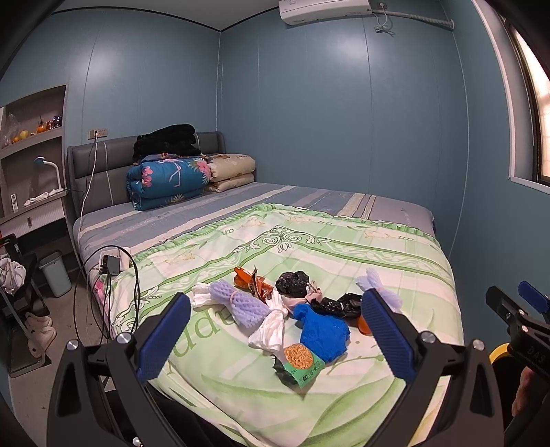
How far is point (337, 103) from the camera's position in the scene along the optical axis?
1.543 metres

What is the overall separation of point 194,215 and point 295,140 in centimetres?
125.8

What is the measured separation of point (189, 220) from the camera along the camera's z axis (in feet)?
3.613

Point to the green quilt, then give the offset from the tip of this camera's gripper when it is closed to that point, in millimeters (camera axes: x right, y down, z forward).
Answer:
(343, 247), offset (231, 13, 556)

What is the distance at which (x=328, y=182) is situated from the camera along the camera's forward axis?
6.108 feet

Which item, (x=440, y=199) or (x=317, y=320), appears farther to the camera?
(x=440, y=199)

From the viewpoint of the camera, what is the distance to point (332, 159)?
1.764m

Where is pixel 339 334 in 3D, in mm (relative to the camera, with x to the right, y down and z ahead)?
(105, 165, 307)

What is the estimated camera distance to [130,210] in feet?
4.383

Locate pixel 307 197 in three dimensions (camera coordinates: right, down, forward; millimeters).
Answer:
(241, -267, 1561)

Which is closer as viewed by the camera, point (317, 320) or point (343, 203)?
point (317, 320)

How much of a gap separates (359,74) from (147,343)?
204.5 cm

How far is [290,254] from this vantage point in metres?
0.660

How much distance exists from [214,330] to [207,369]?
93 mm

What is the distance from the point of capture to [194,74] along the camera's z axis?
184.0 centimetres

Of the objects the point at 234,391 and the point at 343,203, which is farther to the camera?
the point at 343,203

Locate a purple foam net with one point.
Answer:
(239, 302)

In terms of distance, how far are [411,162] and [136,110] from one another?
2525mm

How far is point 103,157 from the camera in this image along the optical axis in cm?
127.1

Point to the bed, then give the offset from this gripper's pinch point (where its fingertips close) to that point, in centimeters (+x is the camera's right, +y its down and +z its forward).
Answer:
(395,213), offset (74.8, -16.0, 103.6)
